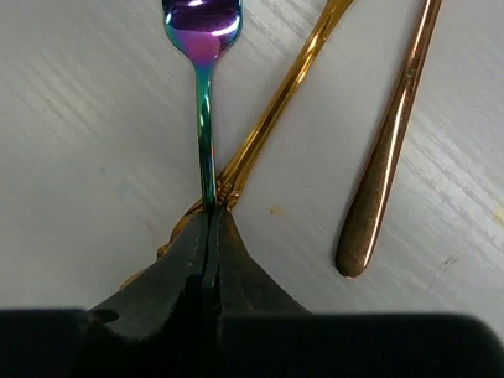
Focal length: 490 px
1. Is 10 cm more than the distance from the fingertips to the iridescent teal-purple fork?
Yes.
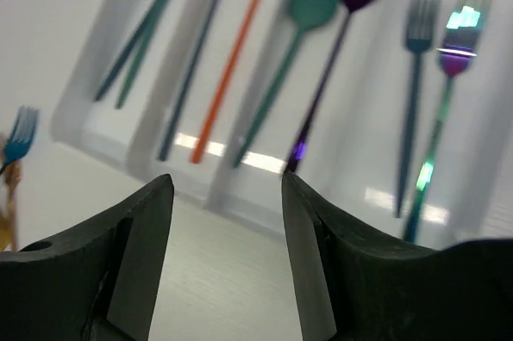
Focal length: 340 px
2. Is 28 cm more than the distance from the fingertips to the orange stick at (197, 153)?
Yes.
